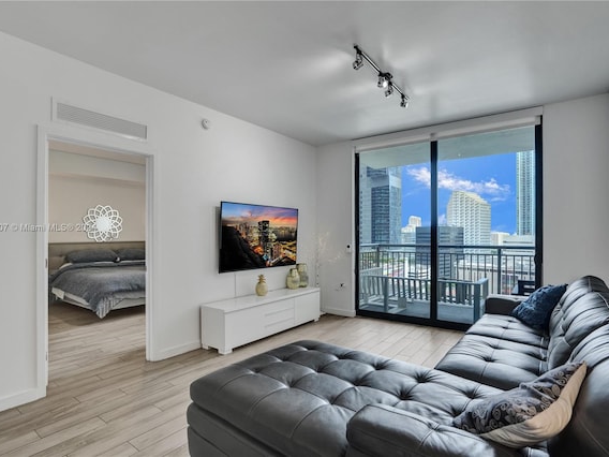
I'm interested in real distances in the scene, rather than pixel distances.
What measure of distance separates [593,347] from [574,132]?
10.4ft

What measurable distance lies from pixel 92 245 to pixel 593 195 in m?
7.59

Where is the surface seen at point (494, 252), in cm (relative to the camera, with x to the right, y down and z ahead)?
(237, 30, 428)

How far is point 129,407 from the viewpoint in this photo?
7.91 ft

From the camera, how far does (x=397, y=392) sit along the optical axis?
1616 millimetres

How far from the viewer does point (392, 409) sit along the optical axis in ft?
4.00

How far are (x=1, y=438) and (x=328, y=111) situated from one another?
3816 millimetres

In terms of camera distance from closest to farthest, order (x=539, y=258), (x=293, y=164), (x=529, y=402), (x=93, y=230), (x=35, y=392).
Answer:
(x=529, y=402)
(x=35, y=392)
(x=539, y=258)
(x=293, y=164)
(x=93, y=230)

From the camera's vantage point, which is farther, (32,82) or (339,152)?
(339,152)

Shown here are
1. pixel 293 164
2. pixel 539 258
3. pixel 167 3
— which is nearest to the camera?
pixel 167 3

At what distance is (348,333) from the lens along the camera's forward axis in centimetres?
425

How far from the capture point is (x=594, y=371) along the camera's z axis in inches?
42.6

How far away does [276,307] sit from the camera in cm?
412

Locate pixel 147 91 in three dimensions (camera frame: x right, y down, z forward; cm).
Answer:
(-148, -129, 323)

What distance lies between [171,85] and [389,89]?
202 cm

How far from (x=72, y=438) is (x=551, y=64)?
437 cm

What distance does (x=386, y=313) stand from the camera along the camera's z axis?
491 cm

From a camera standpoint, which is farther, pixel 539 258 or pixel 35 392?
pixel 539 258

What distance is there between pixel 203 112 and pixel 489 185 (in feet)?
11.5

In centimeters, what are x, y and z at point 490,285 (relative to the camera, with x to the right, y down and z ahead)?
(238, 73, 439)

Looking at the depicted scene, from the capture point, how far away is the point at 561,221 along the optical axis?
3.64m

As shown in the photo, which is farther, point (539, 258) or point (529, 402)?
point (539, 258)

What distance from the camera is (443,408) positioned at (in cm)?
143
